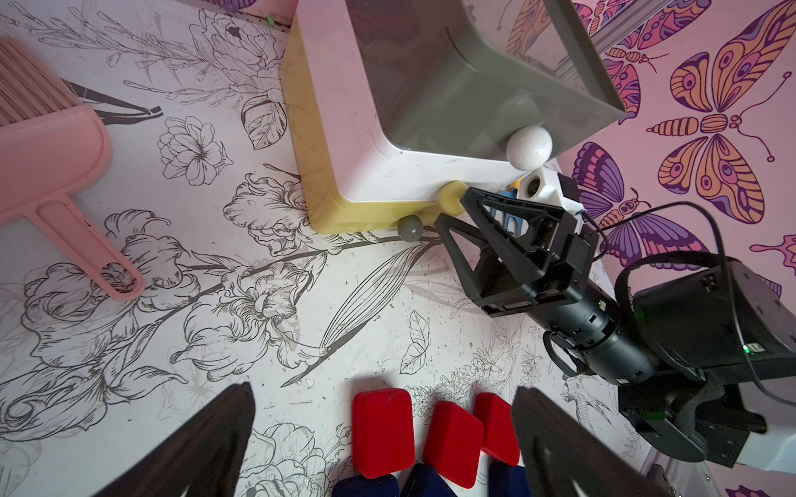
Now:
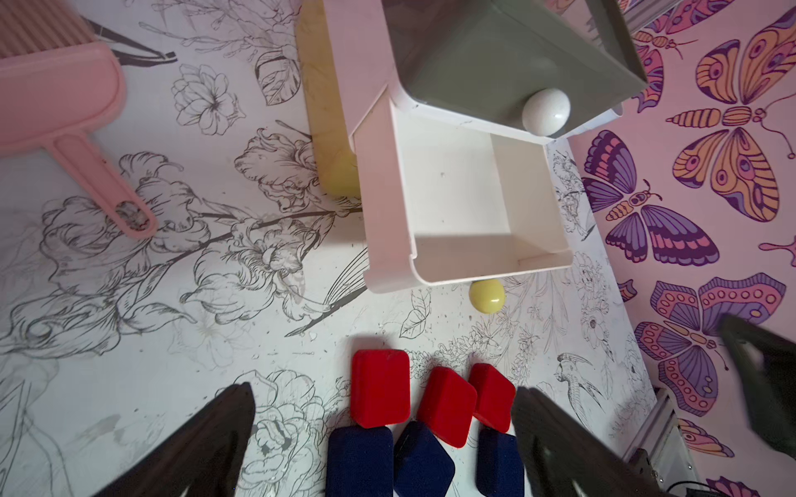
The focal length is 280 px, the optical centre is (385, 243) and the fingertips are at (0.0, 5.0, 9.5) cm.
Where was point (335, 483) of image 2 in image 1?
out of view
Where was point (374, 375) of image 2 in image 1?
[375, 418]
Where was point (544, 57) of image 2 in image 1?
[520, 96]
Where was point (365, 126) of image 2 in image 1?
[352, 171]
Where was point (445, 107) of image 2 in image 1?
[428, 150]
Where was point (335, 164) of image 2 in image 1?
[324, 203]
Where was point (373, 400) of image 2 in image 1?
[376, 446]
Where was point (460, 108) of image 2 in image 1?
[443, 149]
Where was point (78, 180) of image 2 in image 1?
[62, 246]
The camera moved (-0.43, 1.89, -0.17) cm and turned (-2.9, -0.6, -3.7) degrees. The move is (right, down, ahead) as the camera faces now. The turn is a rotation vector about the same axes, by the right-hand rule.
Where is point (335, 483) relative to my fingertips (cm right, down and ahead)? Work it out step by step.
Same point in image 1: out of view, so can't triangulate
Depth by eye: about 21.8 cm
Right of the camera: about -3.9 cm
Down from the camera: about 17.6 cm
Offset = (right, down, depth) - fingertips = (-3.9, 17.6, 21.8) - (0.0, 5.0, 9.5) = (-3.9, 12.6, 12.3) cm
Would the fingertips close on that exact spot? no
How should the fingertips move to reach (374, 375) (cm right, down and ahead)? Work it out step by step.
Same point in image 1: (375, 418)
Lens distortion: small, but non-square pixels can throw off triangulation
Depth by eye: about 24.7 cm
Right of the camera: about -1.0 cm
Down from the camera: about 10.9 cm
Offset = (right, down, depth) - fingertips = (-1.0, 10.9, 24.7) - (0.0, 5.0, 9.5) = (-1.0, 5.9, 15.2) cm
Would the fingertips close on that exact spot? no
